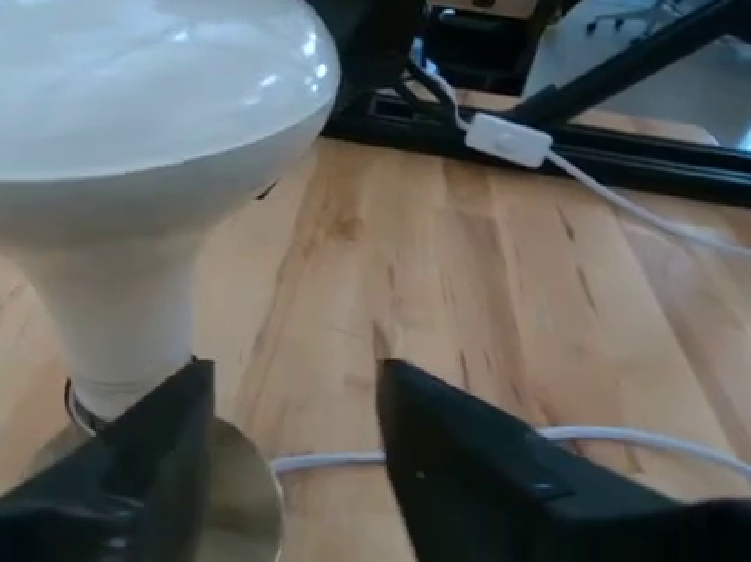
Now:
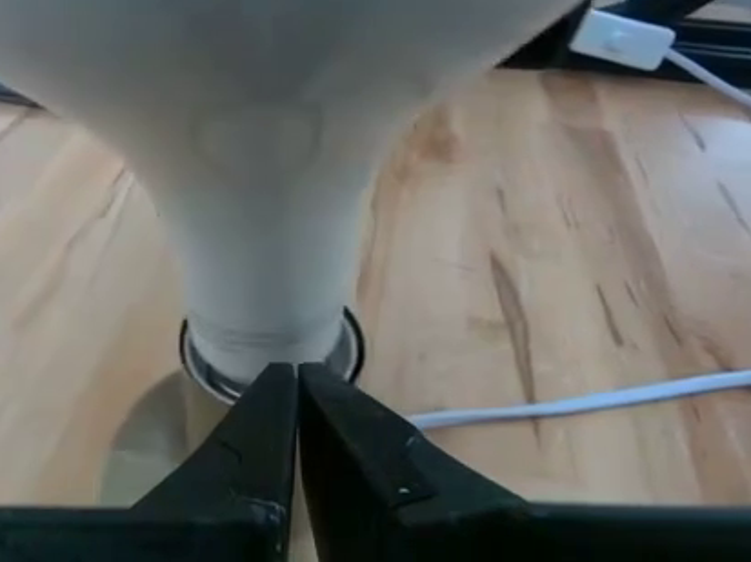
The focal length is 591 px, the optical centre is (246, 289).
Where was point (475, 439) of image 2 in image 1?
[335, 478]
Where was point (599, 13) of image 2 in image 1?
[487, 117]
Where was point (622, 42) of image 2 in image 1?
[509, 143]
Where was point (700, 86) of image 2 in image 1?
[577, 183]
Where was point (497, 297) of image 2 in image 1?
[373, 360]
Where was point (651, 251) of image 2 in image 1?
[512, 325]
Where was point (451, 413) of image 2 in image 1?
[317, 456]
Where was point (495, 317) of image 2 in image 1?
[369, 377]
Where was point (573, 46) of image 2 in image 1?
[468, 142]
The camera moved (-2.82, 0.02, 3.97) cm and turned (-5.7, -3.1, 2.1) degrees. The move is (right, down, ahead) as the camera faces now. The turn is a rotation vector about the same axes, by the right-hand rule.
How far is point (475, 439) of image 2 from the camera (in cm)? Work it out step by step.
In image 1: (335, 478)
Lens distortion: small
Corrected for the turn = (335, 478) rotated by (5.7, 3.1, -2.1) degrees = (371, 413)
Shift in x = 371 - 475 = -104 px
Pixels from centre = 371 - 246 = 125 px
Depth = (focal length * move right - pixels from centre * move ahead) / shift = (591 * (-2.82) - 125 * 3.97) / (-104) = (-1666.62 - 496.25) / (-104) = -2162.87 / (-104) = 20.8 cm
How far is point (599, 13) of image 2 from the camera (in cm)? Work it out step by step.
In image 1: (487, 117)
Lens distortion: small
Corrected for the turn = (487, 117) rotated by (5.7, 3.1, -2.1) degrees = (527, 36)
Shift in x = 527 - 599 = -72 px
Pixels from centre = 527 - 246 = 281 px
Depth = (focal length * move right - pixels from centre * move ahead) / shift = (591 * (-2.82) - 281 * 3.97) / (-72) = (-1666.62 - 1115.57) / (-72) = -2782.19 / (-72) = 38.6 cm
